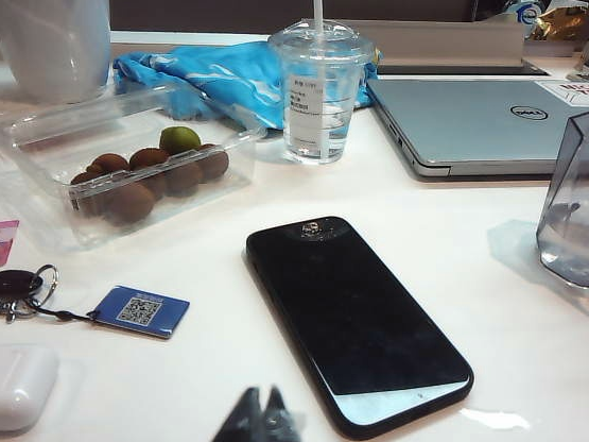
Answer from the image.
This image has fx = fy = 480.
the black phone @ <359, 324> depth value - 28 cm.
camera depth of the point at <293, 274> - 31 cm.
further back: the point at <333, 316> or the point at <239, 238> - The point at <239, 238>.
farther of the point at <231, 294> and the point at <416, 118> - The point at <416, 118>.
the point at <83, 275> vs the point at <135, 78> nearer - The point at <83, 275>.
